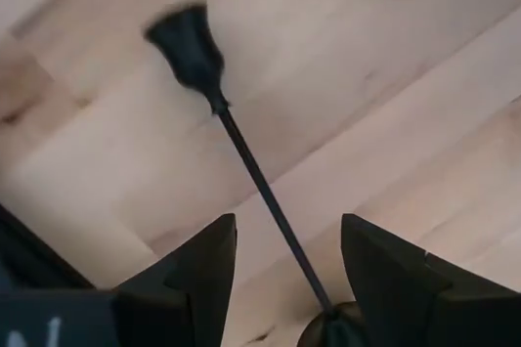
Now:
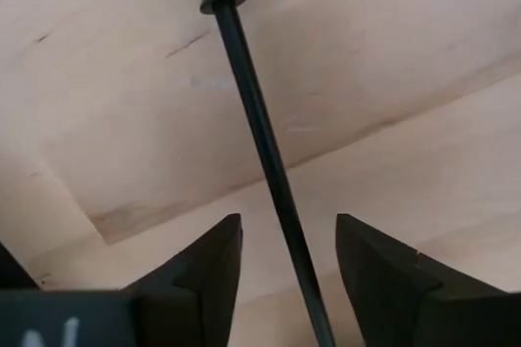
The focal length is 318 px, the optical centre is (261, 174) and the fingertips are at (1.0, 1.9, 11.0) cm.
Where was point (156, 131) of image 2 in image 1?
[187, 178]
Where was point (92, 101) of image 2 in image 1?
[145, 169]
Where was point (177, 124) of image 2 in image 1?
[200, 171]
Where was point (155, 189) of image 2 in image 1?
[190, 213]
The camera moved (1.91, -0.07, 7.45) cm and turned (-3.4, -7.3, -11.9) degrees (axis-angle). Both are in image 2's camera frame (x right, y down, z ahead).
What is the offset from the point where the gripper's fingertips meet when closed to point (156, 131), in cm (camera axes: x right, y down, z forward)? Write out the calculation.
Match in image 1: (187, 178)
Lens distortion: small
Without the rotation = (187, 178) rotated by (3.4, 7.3, 11.9) degrees = (231, 148)
Parallax in x = 231 − 156 = 75 px
Pixels from centre = 231 − 261 = -30 px
Depth = (focal length × move right − pixels from centre × move ahead) / parallax = (318 × 1.91 − (-30) × 7.45) / 75 = (607.38 − (-223.5)) / 75 = 830.88 / 75 = 11.1 cm
Right of the camera = (x − centre x) × depth / focal length = (156 − 261) × 11.1 / 318 = -3.7 cm
Down from the camera = (y − centre y) × depth / focal length = (131 − 174) × 11.1 / 318 = -1.5 cm
Offset = (right, down, depth) − fingertips = (-3.7, -1.5, 11.1) − (1.0, 1.9, 11.0) = (-4.7, -3.4, 0.1) cm
Between the fingers? no
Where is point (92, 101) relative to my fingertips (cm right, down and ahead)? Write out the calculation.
Match in image 1: (145, 169)
Lens distortion: small
Without the rotation = (145, 169) rotated by (3.4, 7.3, 11.9) degrees = (194, 132)
Parallax in x = 194 − 92 = 102 px
Pixels from centre = 194 − 261 = -67 px
Depth = (focal length × move right − pixels from centre × move ahead) / parallax = (318 × 1.91 − (-67) × 7.45) / 102 = (607.38 − (-499.15)) / 102 = 1106.53 / 102 = 10.8 cm
Right of the camera = (x − centre x) × depth / focal length = (92 − 261) × 10.8 / 318 = -5.7 cm
Down from the camera = (y − centre y) × depth / focal length = (101 − 174) × 10.8 / 318 = -2.5 cm
Offset = (right, down, depth) − fingertips = (-5.7, -2.5, 10.8) − (1.0, 1.9, 11.0) = (-6.7, -4.4, -0.2) cm
Between the fingers? no
